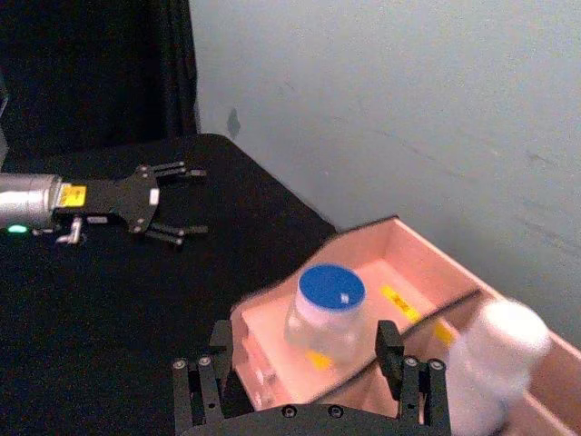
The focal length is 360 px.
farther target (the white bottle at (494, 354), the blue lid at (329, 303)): The blue lid
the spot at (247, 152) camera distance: 0.806 metres
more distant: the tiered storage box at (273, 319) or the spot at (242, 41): The spot at (242, 41)
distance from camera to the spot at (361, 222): 0.543 metres
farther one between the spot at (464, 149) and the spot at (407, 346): The spot at (464, 149)
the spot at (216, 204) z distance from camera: 0.621 metres
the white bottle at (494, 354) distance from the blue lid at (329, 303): 0.102 metres
